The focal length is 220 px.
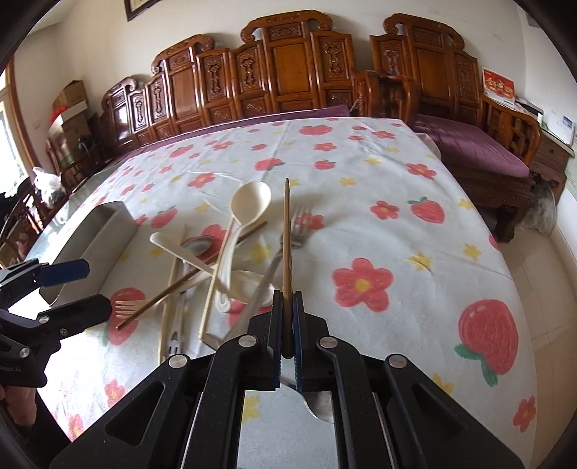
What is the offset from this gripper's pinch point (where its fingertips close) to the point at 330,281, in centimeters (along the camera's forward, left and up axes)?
(6.6, -3.8, 0.2)

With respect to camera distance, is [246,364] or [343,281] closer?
[246,364]

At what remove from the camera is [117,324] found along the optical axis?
0.189 meters

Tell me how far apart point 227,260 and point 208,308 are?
0.158 ft

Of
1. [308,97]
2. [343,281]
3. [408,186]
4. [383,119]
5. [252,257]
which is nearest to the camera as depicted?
[343,281]

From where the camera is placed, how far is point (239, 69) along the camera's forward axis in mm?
981

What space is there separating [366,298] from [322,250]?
0.224ft

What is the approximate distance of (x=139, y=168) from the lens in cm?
55.9

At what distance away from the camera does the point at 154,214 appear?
12.98 inches

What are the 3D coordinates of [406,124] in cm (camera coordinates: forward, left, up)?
(57.8, -39.4, 39.2)

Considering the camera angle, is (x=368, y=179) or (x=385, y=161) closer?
(x=368, y=179)

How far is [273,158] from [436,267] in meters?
0.326

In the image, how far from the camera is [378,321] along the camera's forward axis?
0.529 ft

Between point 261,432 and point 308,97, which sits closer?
point 261,432

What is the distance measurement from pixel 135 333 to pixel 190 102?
145.5 centimetres

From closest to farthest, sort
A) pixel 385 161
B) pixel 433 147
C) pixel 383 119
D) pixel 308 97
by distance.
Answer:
pixel 385 161 → pixel 383 119 → pixel 433 147 → pixel 308 97

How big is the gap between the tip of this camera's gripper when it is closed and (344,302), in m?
0.070

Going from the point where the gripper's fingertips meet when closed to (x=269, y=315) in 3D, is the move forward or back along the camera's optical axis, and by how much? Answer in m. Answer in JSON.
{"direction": "back", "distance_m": 0.029}

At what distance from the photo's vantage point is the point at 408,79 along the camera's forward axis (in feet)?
1.577

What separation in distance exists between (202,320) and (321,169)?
27.7cm

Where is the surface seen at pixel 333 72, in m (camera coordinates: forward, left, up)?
(0.912, -0.246, 0.916)

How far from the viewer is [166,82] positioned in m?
1.051

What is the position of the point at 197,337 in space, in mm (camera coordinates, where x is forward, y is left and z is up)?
(174, 80, -83)

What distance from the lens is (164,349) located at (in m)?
0.165

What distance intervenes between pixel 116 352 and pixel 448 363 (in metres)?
0.313

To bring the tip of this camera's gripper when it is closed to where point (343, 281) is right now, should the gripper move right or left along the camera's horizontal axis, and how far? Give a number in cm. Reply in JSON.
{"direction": "right", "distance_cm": 4.9}

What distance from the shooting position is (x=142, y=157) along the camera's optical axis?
0.650m
